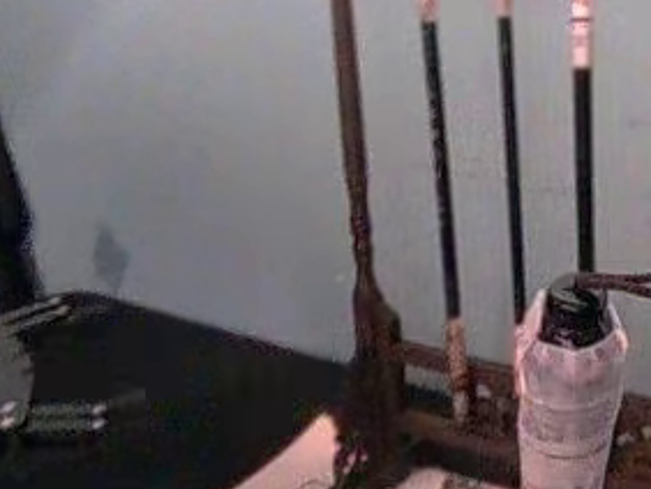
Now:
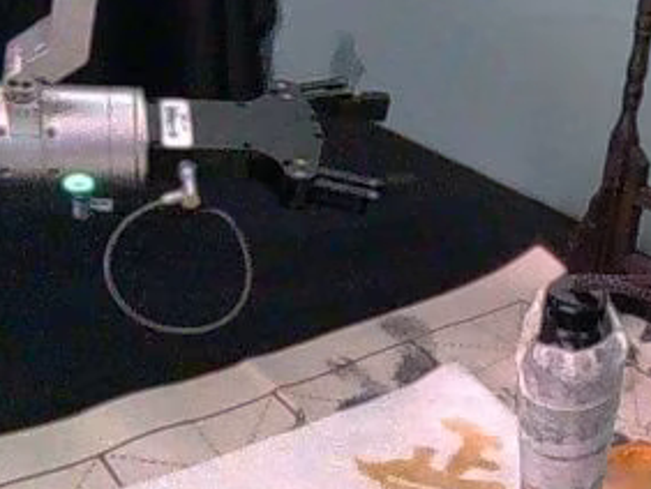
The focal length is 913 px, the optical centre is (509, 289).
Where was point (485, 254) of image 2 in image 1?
[263, 439]
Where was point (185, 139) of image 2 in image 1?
out of view
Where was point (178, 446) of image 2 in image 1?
out of view
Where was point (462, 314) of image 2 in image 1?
out of view
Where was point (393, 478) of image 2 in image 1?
out of view
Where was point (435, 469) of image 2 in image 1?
out of view
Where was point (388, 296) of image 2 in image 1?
out of view
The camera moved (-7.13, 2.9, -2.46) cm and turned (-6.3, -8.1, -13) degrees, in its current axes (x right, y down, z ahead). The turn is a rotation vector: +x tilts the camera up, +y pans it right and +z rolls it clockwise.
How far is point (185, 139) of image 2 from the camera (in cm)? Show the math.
Match in image 1: out of view, so can't triangulate
Depth by eye ≈ 49.9 cm
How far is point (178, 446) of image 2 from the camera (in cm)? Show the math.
Match in image 1: out of view, so can't triangulate
Depth by eye ≈ 47.8 cm
